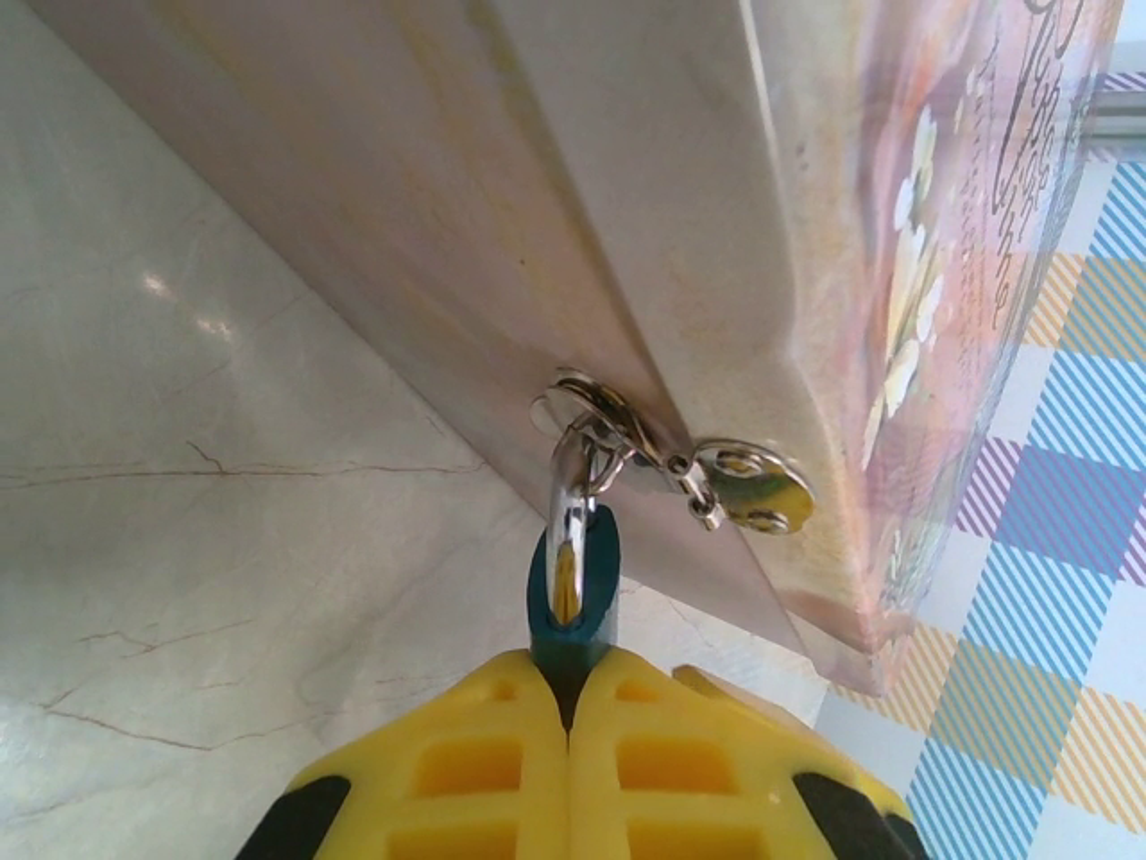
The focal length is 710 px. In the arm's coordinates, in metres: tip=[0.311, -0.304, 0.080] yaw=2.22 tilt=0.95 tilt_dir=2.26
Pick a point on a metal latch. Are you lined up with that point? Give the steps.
Metal latch: at (742, 482)
Where the gripper would land if lowered straight down: (293, 552)
Gap right in the picture ≈ 0.007 m
Gap up in the picture ≈ 0.034 m
Picture right, in the arm's axes = (cos(yaw), sin(yaw)) = (cos(2.22), sin(2.22)) = (-0.605, 0.797)
Picture up, in the arm's axes = (-sin(yaw), cos(yaw)) = (-0.797, -0.605)
Move = gap right * picture right + gap up * picture up = 0.007 * (-0.605, 0.797) + 0.034 * (-0.797, -0.605) = (-0.031, -0.015) m
Target = tip + move = (0.311, -0.304) + (-0.031, -0.015) = (0.280, -0.319) m
Distance to move = sqrt((-0.031)^2 + (-0.015)^2) = 0.034 m
Lined up (within 0.02 m)? 0.034 >= 0.02, so no
